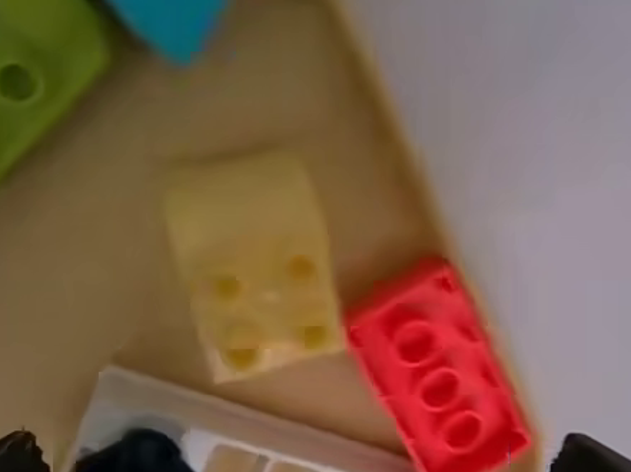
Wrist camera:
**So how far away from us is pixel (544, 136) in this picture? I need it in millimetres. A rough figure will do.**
~154 millimeters

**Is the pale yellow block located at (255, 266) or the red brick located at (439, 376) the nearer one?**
the pale yellow block

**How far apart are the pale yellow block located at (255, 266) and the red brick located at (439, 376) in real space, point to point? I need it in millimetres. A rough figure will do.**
~65 millimeters

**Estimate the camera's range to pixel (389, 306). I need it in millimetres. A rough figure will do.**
~147 millimeters

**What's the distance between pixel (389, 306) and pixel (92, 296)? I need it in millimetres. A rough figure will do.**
~76 millimeters

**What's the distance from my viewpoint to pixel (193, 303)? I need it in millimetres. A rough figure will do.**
~129 millimeters

